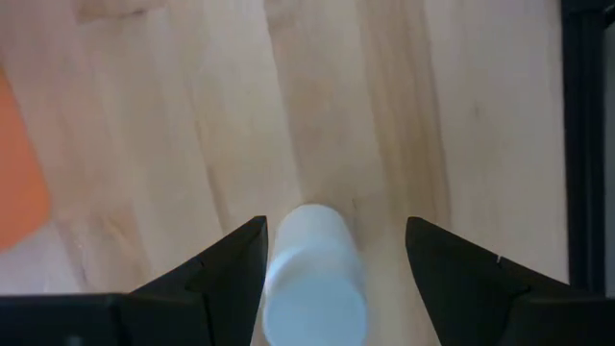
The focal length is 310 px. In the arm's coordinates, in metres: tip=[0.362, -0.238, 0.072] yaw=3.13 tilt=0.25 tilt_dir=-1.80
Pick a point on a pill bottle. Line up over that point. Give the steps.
Pill bottle: pixel (315, 274)
Going straight down, the gripper lands at: (319, 193)
Gap right in the image ≈ -0.008 m
Gap up in the image ≈ -0.021 m
Image right, in the arm's axes = (cos(yaw), sin(yaw)) = (cos(3.13), sin(3.13)) = (-1.000, 0.012)
Image up, in the arm's axes = (-sin(yaw), cos(yaw)) = (-0.012, -1.000)
Move = gap right × image right + gap up × image up = -0.008 × (-1.000, 0.012) + (-0.021) × (-0.012, -1.000) = (0.008, 0.021) m
Goal = tip + move = (0.362, -0.238) + (0.008, 0.021) = (0.370, -0.217) m
Distance to move = √(0.008² + 0.021²) = 0.022 m
Lined up before moving (within 0.02 m)? 0.022 ≥ 0.02, so no
